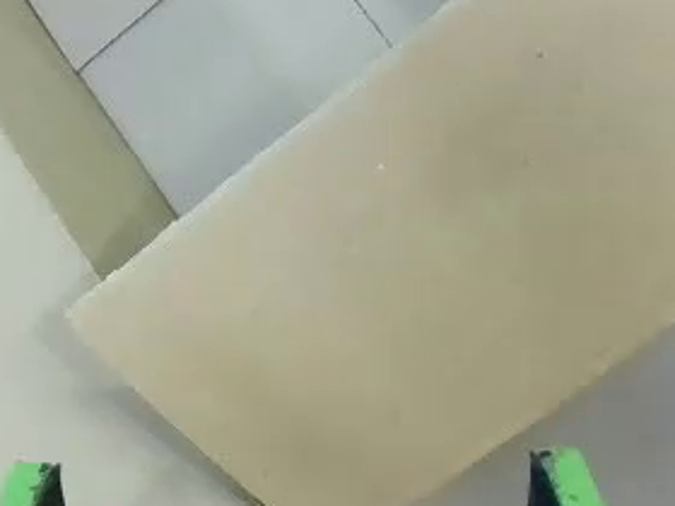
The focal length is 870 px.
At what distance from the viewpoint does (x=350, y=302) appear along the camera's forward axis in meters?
0.245

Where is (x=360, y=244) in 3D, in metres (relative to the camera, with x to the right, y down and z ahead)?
(0.006, -0.002, 0.238)

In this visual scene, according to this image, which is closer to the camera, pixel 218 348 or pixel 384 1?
pixel 218 348

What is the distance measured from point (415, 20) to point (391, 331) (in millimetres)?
175

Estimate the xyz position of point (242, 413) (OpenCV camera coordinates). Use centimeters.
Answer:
(-2.8, 4.8, 25.6)

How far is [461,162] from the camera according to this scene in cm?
23.2

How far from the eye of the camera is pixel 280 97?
384 mm

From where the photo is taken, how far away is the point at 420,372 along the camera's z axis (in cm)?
25.6

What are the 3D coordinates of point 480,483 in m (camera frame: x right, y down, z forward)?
(0.066, 0.104, 0.383)

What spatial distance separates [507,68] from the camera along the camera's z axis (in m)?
0.224

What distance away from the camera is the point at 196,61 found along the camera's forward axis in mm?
390

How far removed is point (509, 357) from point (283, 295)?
0.072 metres

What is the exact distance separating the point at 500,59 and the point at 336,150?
50 millimetres

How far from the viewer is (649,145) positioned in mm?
237

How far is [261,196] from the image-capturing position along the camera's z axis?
0.231 metres

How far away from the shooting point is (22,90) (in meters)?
0.335

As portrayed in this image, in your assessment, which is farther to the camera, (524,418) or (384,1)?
(384,1)

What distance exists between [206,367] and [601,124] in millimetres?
132

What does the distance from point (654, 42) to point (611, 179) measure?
0.041 meters

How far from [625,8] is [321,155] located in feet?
0.302

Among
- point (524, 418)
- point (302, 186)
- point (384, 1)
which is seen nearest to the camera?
point (302, 186)

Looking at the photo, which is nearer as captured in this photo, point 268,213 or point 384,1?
point 268,213

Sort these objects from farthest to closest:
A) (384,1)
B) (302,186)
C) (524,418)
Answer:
(384,1) → (524,418) → (302,186)
